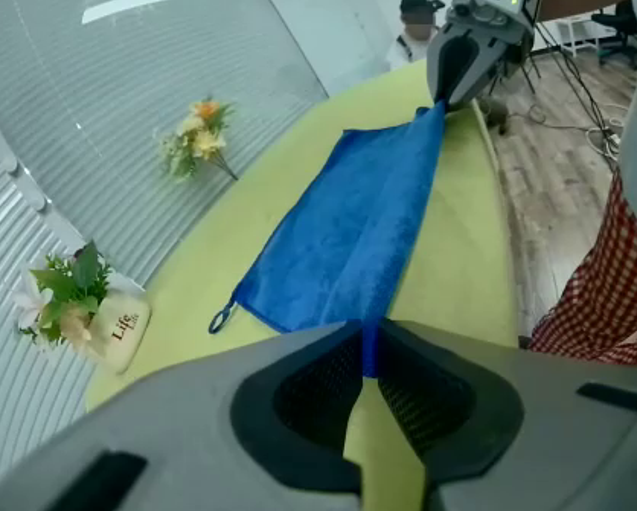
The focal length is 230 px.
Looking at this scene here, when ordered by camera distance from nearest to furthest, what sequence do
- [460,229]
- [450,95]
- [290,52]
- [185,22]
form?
[460,229] → [450,95] → [185,22] → [290,52]

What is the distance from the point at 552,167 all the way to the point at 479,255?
143.0 centimetres

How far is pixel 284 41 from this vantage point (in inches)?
28.33

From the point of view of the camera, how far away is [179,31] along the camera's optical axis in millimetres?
435

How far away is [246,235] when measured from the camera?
33.9 cm

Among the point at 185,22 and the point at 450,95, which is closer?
the point at 450,95

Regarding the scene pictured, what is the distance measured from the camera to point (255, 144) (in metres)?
0.683

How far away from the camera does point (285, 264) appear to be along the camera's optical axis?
0.219 m

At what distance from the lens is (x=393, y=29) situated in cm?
173.9

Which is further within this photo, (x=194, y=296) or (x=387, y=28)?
(x=387, y=28)

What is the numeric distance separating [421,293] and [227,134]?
2.267 ft

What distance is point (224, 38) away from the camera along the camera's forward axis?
1.777 feet

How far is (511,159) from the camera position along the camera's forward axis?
101.2 centimetres

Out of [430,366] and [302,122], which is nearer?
[430,366]

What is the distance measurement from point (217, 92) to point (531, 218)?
136.1cm

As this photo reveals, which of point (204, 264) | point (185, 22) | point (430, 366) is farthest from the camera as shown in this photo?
point (185, 22)

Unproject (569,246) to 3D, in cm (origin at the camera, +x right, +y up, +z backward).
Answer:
(101.5, -2.2, -62.2)

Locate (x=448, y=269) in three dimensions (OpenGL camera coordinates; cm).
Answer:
(8.2, -1.1, -13.3)

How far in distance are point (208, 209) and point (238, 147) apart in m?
0.213

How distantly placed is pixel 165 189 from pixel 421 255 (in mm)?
591

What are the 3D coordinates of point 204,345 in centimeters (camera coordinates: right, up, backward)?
(-11.8, -9.5, -23.5)

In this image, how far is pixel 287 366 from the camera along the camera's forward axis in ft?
0.256

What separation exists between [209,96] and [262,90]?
0.751ft
